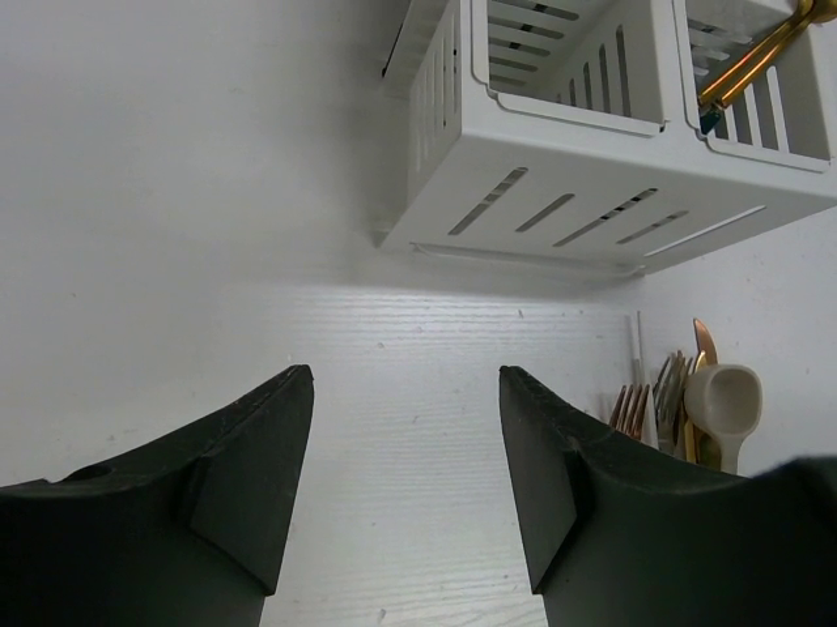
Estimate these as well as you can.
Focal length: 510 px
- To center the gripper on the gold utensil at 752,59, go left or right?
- Right
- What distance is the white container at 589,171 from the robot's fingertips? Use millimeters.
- 113 millimeters
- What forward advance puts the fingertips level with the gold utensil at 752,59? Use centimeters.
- 17.6 centimeters
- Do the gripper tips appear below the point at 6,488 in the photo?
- No
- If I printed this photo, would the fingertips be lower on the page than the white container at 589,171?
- Yes
